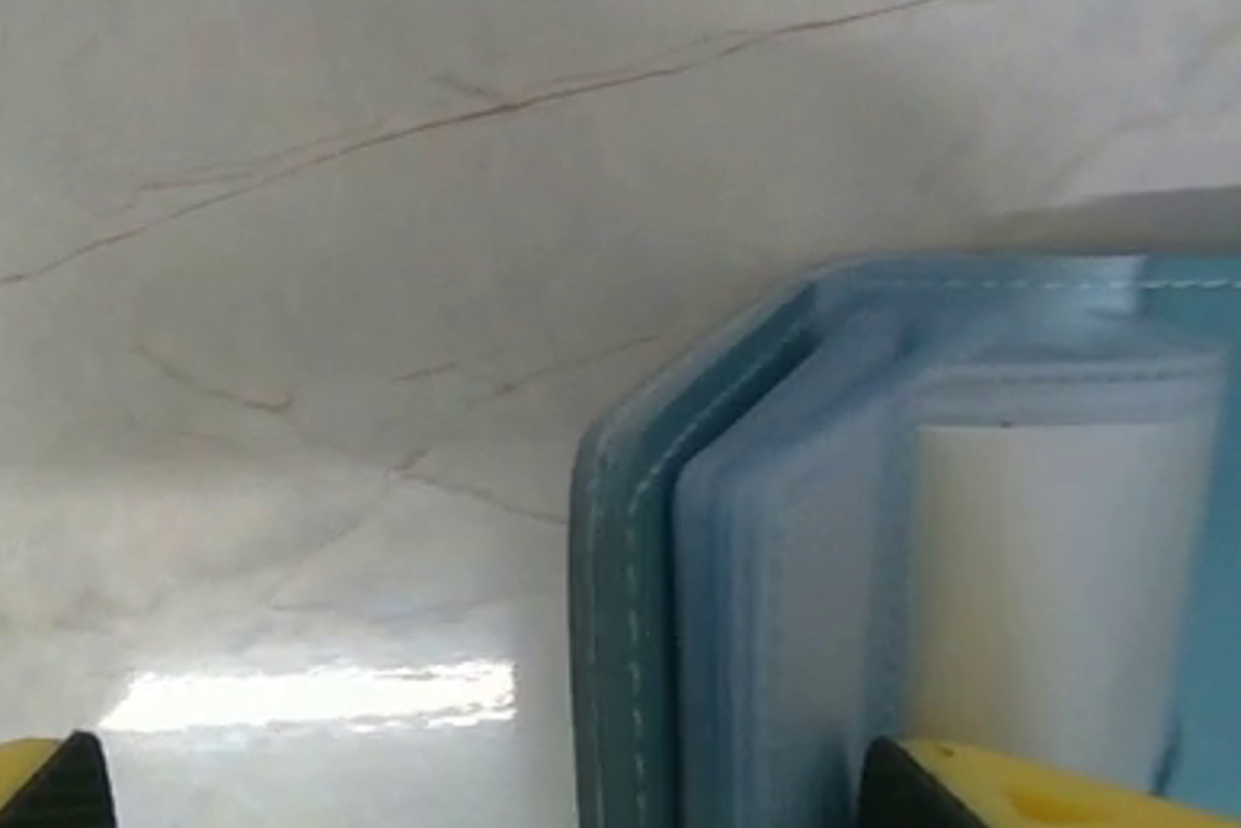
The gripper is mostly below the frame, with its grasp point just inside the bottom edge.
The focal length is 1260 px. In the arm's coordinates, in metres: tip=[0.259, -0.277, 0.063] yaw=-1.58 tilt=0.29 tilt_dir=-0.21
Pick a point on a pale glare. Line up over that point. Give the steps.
Pale glare: pixel (308, 692)
Going straight down, the gripper lands at: (456, 583)
Offset right in the image ≈ -0.017 m
Offset up in the image ≈ -0.013 m
Image right, in the arm's axes = (cos(yaw), sin(yaw)) = (cos(-1.58), sin(-1.58)) = (-0.009, -1.000)
Image up, in the arm's axes = (-sin(yaw), cos(yaw)) = (1.000, -0.009)
Move = offset right · image right + offset up · image up = -0.017 · (-0.009, -1.000) + (-0.013) · (1.000, -0.009) = (-0.013, 0.017) m
New position = tip + move = (0.259, -0.277) + (-0.013, 0.017) = (0.246, -0.260) m
Length of the move = √((-0.013)² + 0.017²) = 0.021 m
Lined up already (within 0.02 m)? 0.021 ≥ 0.02, so no
